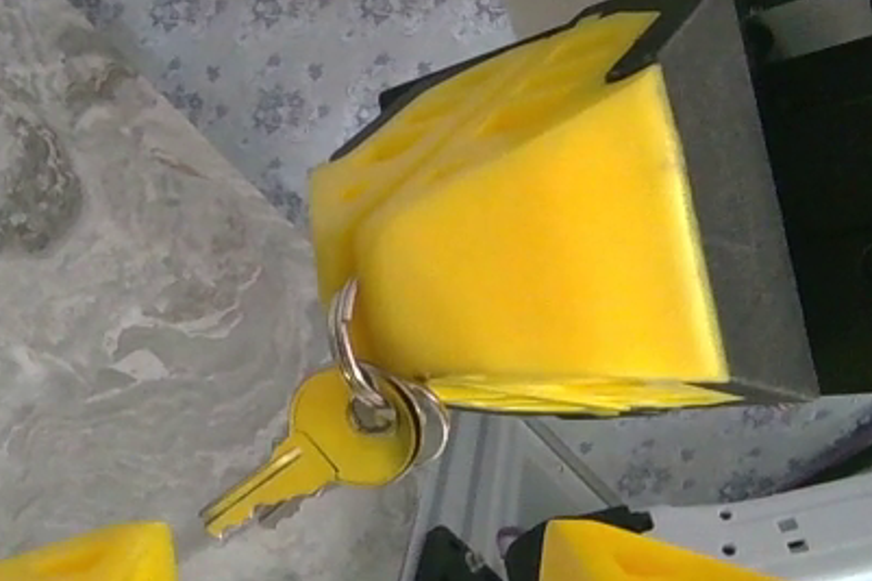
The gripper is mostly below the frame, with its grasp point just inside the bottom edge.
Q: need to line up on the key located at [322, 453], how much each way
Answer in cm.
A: 0.4cm to the left; 1.2cm up
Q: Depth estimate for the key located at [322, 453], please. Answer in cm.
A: 9.3cm
